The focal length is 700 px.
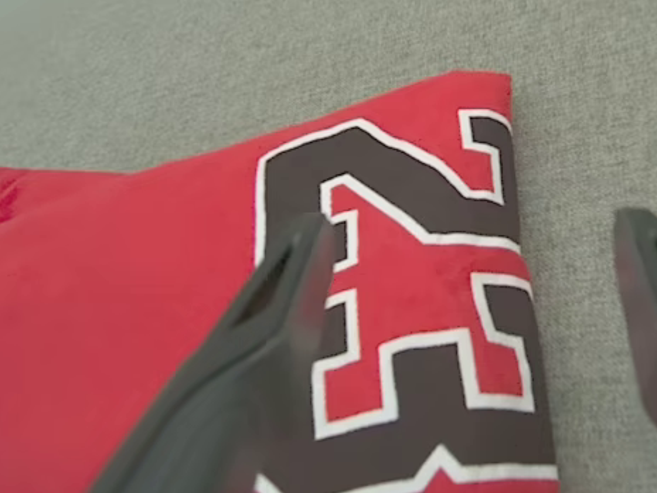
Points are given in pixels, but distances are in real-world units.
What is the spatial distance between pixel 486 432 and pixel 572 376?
33 mm

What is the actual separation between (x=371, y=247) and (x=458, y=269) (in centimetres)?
2.2

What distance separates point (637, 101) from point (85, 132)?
9.53 inches

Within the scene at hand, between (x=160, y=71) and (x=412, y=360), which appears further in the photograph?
(x=160, y=71)

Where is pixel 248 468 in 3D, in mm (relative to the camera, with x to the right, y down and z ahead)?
(-8, 24, 81)

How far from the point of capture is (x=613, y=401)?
0.484 ft

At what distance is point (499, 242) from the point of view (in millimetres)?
156

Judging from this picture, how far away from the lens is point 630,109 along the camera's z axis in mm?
173

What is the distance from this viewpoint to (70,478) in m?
0.185

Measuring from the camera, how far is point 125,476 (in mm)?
72

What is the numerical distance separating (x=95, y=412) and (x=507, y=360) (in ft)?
0.343

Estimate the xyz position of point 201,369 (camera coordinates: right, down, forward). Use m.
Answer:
(-0.014, 0.014, 0.085)

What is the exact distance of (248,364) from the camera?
8.4cm

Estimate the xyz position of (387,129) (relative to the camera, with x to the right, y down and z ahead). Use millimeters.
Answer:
(15, -30, 179)

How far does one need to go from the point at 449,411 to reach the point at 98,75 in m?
0.277

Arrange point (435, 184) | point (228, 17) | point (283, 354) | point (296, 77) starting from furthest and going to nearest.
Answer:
point (228, 17), point (296, 77), point (435, 184), point (283, 354)

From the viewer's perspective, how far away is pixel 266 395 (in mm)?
86

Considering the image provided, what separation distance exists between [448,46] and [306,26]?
7.2 cm

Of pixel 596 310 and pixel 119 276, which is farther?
pixel 119 276

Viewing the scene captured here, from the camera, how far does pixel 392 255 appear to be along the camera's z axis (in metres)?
0.158

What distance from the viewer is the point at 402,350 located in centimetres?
14.6

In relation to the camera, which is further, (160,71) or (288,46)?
(160,71)

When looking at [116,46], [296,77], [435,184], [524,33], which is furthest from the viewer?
[116,46]
